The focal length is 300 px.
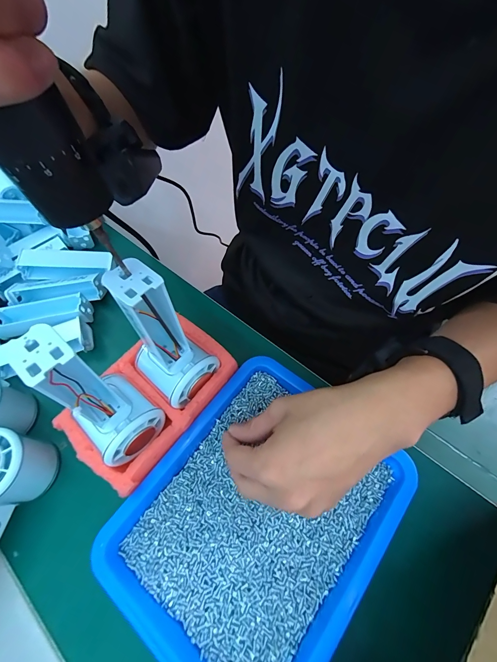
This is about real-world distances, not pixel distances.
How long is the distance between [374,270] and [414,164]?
0.325 feet

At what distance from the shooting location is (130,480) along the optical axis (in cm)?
23.5

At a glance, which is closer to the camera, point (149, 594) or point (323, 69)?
point (323, 69)

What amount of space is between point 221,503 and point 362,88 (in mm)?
316

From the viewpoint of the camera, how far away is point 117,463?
245 millimetres

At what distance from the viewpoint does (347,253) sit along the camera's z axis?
295 mm

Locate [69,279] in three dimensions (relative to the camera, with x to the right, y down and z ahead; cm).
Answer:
(-21.0, -6.1, 35.3)

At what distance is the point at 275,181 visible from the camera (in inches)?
11.13

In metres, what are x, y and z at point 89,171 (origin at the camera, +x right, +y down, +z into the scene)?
(-0.065, -0.065, 0.123)

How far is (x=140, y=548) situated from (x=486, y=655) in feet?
0.722

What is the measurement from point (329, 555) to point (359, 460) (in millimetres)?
100

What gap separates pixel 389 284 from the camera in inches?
11.02

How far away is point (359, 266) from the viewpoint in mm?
293

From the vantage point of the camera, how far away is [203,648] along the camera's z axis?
0.212 meters

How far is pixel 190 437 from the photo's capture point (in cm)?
26.6

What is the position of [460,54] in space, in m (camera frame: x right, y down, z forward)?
(0.105, -0.138, 0.150)

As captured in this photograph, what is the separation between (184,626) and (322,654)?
0.096 m

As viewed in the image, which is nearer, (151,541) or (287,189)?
(151,541)

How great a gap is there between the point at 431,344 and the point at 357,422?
8.7 centimetres

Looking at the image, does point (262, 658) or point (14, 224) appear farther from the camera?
point (14, 224)

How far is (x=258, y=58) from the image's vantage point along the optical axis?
0.210m

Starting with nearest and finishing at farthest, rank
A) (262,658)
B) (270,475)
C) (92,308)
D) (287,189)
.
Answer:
(270,475), (262,658), (287,189), (92,308)

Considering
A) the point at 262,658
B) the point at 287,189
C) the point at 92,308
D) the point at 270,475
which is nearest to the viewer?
the point at 270,475
